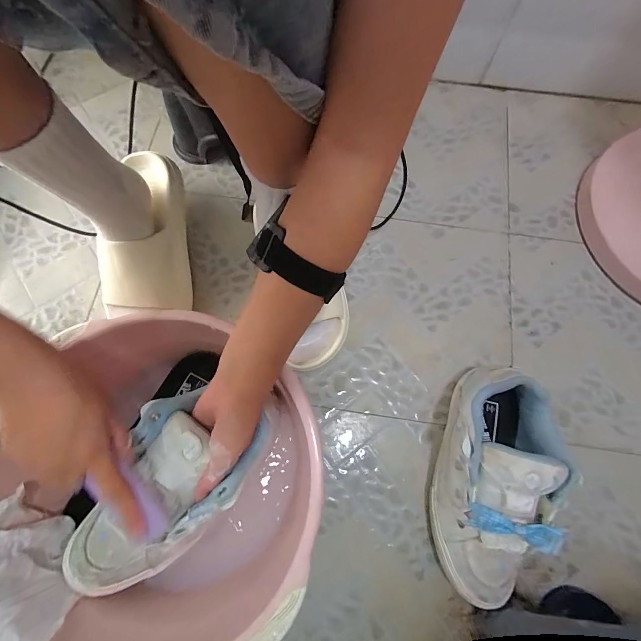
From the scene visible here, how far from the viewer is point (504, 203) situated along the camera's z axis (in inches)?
20.46

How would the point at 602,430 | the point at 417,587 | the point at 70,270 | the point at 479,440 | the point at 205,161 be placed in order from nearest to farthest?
the point at 479,440 → the point at 417,587 → the point at 602,430 → the point at 70,270 → the point at 205,161

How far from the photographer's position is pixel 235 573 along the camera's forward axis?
33.3 cm

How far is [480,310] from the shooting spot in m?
0.470

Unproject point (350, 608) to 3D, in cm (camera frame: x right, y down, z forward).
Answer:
(3.4, 32.9, 36.8)

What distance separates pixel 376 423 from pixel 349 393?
0.172ft

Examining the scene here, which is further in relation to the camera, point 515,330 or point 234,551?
point 515,330

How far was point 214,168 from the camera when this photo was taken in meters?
0.537

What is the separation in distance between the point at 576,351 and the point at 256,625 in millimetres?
494

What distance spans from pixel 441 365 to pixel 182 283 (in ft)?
1.217

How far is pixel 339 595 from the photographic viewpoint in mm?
372

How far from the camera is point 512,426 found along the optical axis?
0.388m

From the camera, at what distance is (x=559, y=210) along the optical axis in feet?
1.702

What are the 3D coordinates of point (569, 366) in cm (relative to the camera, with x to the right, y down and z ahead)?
(34.3, 6.4, 44.5)

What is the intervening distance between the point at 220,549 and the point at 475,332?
0.419m

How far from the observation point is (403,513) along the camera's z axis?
0.390 metres

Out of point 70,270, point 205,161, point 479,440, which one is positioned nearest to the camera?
point 479,440

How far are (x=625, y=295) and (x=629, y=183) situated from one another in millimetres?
205

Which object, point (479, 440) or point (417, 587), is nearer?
point (479, 440)

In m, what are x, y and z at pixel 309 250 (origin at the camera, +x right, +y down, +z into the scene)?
(-0.007, -0.049, 0.224)

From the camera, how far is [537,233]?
1.640 feet

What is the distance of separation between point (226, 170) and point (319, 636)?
64.8cm

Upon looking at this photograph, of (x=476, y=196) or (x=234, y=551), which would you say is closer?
(x=234, y=551)
